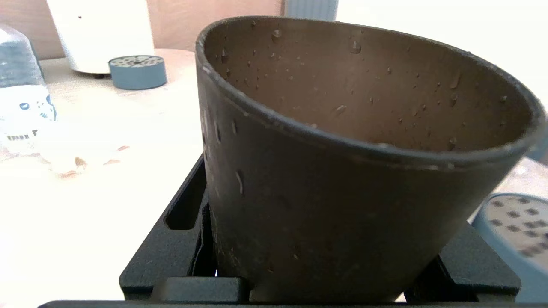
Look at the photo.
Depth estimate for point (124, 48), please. Estimated at 0.699 m.
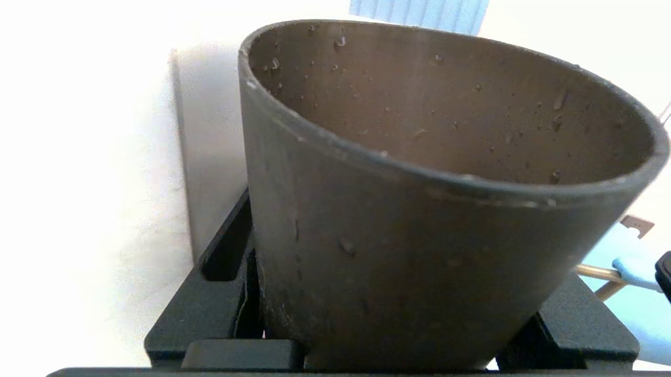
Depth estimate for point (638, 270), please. Estimated at 0.555 m.
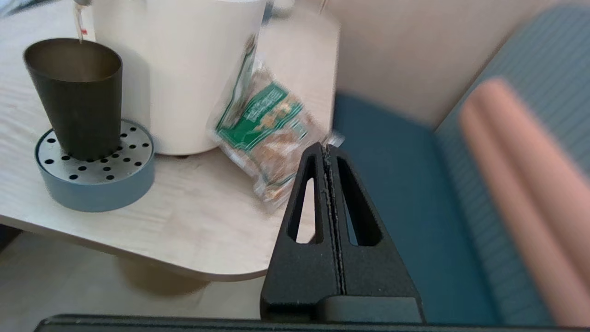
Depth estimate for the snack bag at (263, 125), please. Estimated at 0.433 m.
